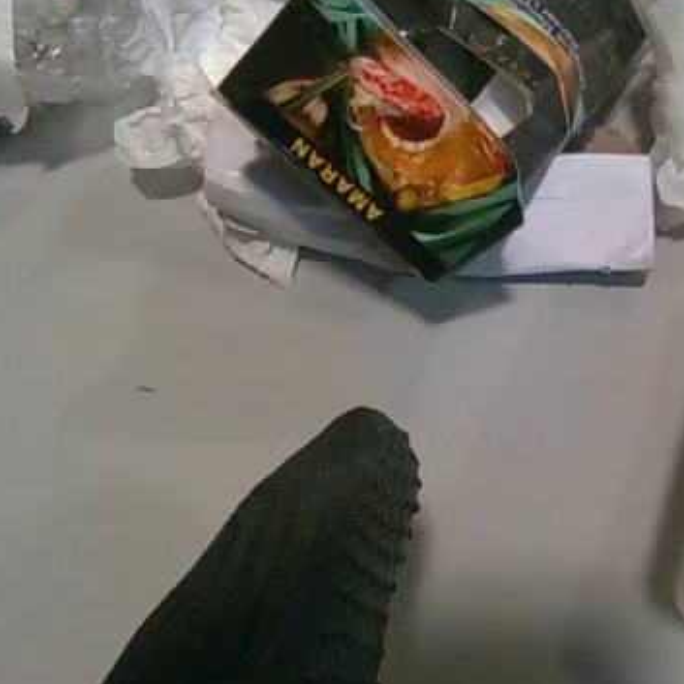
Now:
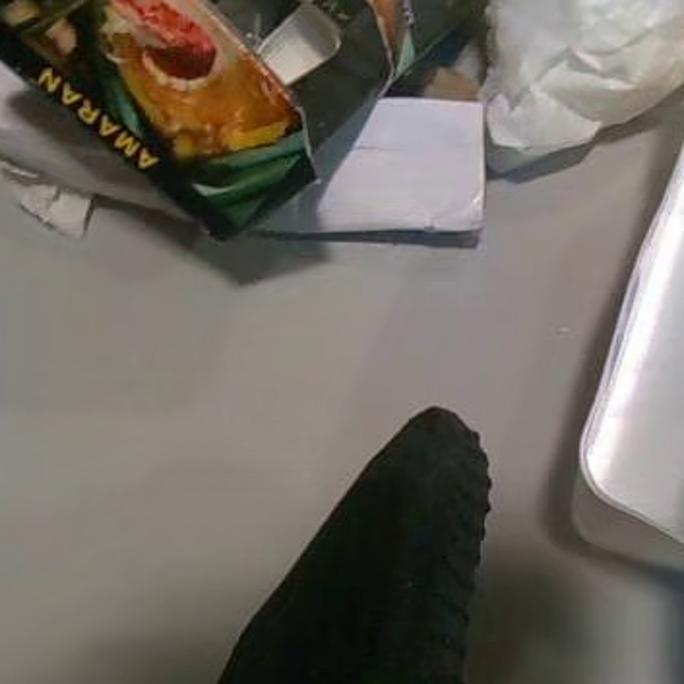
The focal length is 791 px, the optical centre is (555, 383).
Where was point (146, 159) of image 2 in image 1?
[373, 212]
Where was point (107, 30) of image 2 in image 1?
[353, 103]
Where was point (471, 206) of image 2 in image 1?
[643, 248]
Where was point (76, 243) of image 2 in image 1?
[287, 290]
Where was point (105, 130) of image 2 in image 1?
[341, 188]
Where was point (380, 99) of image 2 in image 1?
[558, 156]
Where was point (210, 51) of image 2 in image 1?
[439, 117]
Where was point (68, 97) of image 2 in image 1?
[314, 162]
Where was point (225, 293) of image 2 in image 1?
[418, 332]
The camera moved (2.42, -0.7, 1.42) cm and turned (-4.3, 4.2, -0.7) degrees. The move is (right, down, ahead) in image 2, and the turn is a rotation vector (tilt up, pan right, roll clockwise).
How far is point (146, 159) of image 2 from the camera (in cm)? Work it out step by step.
In image 1: (373, 212)
Lens distortion: small
With the camera's turn undone = (373, 212) rotated by (4.3, -4.2, 0.7) degrees = (309, 142)
Parallax in x = 309 - 146 = 163 px
Pixels from centre = 309 - 555 = -246 px
Depth = (focal length * move right - pixels from centre * move ahead) / parallax = (791 * 2.42 - (-246) * 1.42) / 163 = (1914.22 - (-349.32)) / 163 = 2263.54 / 163 = 13.9 cm
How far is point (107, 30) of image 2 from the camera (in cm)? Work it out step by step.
In image 1: (353, 103)
Lens distortion: small
With the camera's turn undone = (353, 103) rotated by (4.3, -4.2, 0.7) degrees = (287, 24)
Parallax in x = 287 - 107 = 180 px
Pixels from centre = 287 - 555 = -268 px
Depth = (focal length * move right - pixels from centre * move ahead) / parallax = (791 * 2.42 - (-268) * 1.42) / 180 = (1914.22 - (-380.56)) / 180 = 2294.78 / 180 = 12.7 cm
